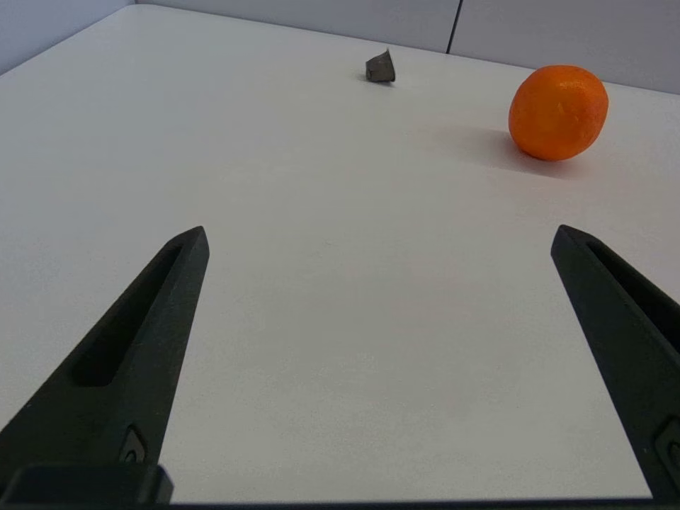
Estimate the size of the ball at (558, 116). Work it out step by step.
Physical size ~ 7.4 cm
Edge pixels: (558, 65), (558, 161)
Size in the image = 161 - 65 = 96 px
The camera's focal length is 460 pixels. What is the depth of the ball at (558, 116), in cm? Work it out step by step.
Depth = focal length * physical size / size in the image = 460 * 7.4 / 96 = 35.5 cm
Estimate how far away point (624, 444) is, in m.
0.20
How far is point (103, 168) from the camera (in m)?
0.30
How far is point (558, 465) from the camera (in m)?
0.19
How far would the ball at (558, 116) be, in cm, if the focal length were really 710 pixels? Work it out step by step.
Depth = focal length * physical size / size in the image = 710 * 7.4 / 96 = 54.7 cm
